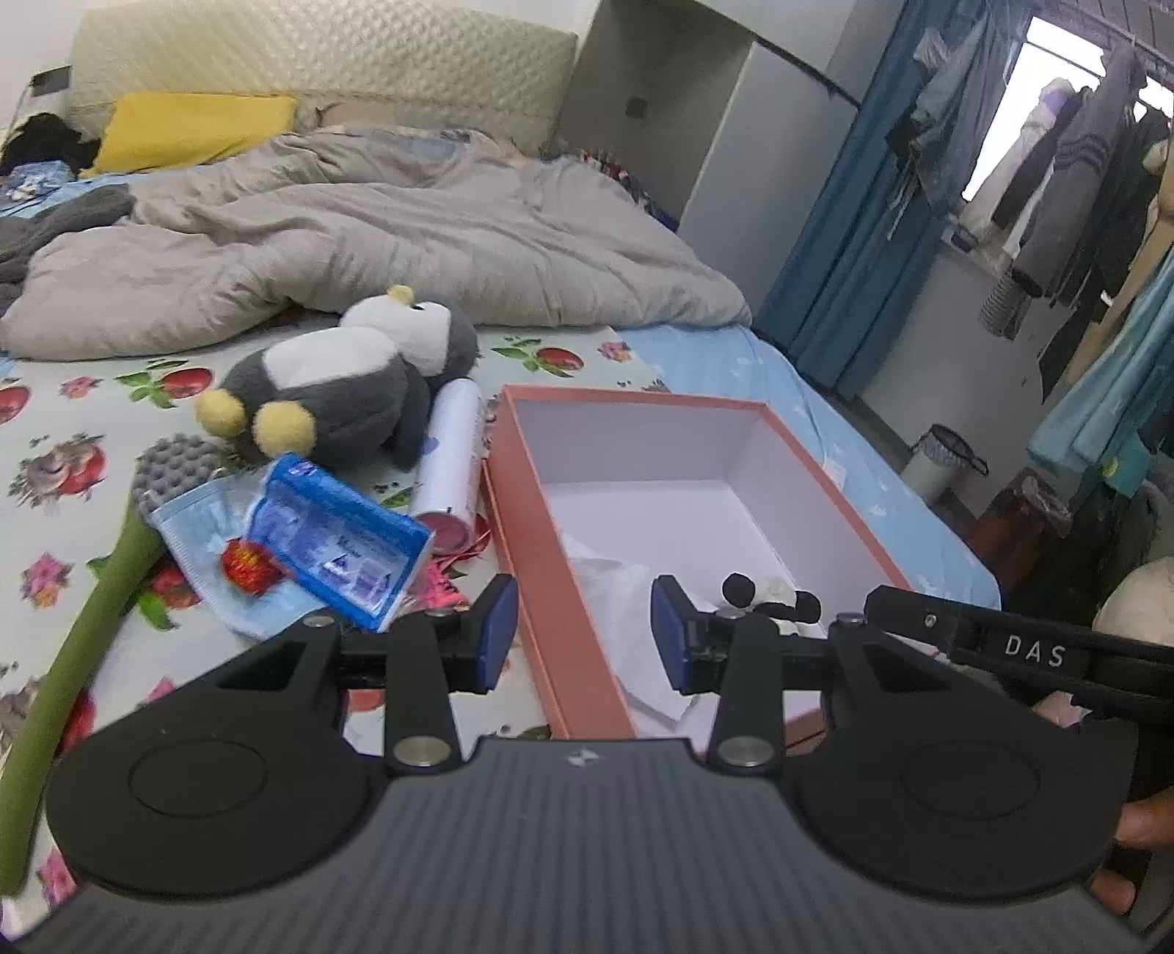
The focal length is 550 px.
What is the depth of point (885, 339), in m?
2.141
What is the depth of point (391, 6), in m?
1.247
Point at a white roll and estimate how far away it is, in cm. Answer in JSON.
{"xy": [446, 478], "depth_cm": 46.3}
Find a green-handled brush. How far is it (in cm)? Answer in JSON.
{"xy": [181, 461], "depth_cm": 38.0}
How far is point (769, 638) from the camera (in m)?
0.094
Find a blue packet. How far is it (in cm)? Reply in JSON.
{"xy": [352, 551], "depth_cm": 39.6}
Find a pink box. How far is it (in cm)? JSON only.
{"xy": [690, 488], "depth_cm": 63.6}
